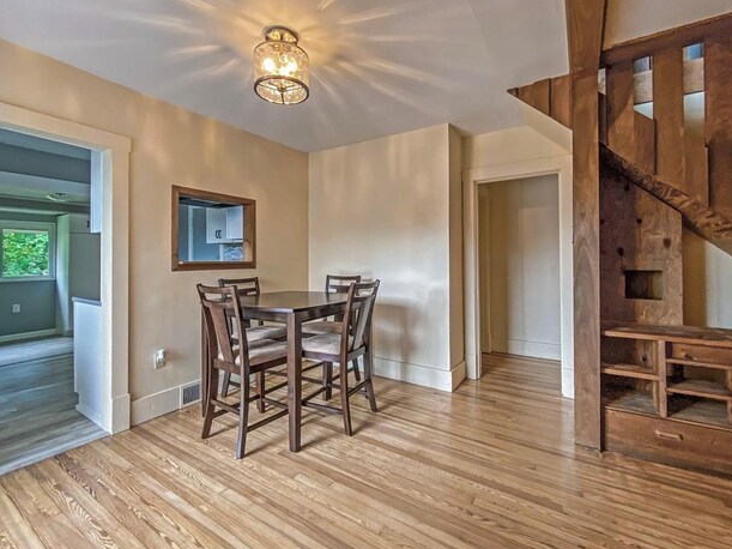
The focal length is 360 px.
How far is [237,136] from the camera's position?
3322mm

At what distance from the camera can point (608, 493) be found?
175cm

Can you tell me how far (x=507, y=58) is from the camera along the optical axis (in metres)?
2.16

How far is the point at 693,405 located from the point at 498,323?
249cm

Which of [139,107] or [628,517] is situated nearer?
[628,517]

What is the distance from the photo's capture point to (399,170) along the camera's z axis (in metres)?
3.52

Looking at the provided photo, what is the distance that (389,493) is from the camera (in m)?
1.78

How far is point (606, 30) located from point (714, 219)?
122 centimetres

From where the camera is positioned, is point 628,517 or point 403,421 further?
point 403,421

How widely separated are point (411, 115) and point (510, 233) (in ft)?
7.15

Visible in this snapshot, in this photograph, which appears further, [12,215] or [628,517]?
[12,215]

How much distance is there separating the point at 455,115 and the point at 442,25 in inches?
48.8

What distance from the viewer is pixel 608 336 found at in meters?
2.20

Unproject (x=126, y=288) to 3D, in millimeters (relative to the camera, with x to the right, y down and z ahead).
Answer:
(-1681, 98, 2506)

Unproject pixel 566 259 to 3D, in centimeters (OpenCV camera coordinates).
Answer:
(175, -13, 313)

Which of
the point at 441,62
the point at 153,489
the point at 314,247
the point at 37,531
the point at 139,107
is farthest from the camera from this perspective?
the point at 314,247

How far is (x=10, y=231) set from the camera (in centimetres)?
577

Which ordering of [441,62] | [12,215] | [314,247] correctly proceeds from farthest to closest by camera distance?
[12,215], [314,247], [441,62]

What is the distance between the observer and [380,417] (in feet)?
8.68

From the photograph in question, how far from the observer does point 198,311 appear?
9.84 ft

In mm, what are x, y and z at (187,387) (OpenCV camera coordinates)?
(-1445, 918, 2885)

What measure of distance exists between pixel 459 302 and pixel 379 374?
109 cm

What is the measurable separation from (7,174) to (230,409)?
389 cm
